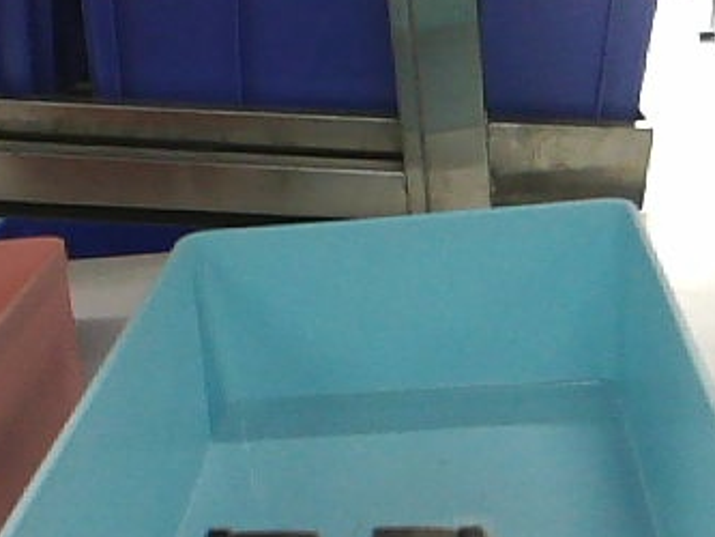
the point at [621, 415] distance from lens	0.548 m
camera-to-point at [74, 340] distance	0.594 m
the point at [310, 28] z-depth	0.839 m
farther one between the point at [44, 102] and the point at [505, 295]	The point at [44, 102]
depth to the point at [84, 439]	0.412 m
